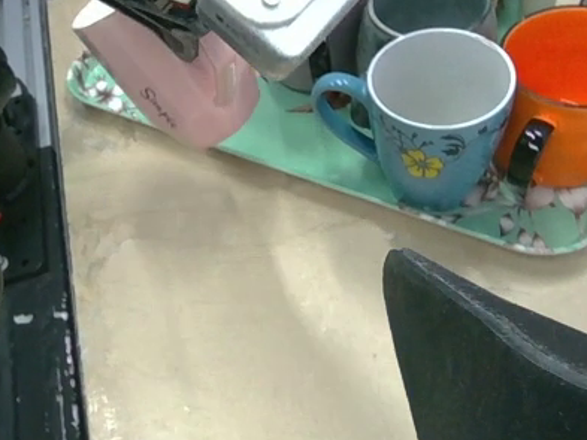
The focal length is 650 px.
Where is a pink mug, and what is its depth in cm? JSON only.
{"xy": [193, 96], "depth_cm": 39.5}
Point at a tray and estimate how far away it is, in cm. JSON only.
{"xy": [544, 221], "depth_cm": 41.7}
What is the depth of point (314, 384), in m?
0.394
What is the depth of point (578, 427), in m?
0.073
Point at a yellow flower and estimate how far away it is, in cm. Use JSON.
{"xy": [421, 166], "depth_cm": 38.3}
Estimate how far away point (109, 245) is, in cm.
49.1
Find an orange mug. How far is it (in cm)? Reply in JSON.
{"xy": [584, 54], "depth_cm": 41.3}
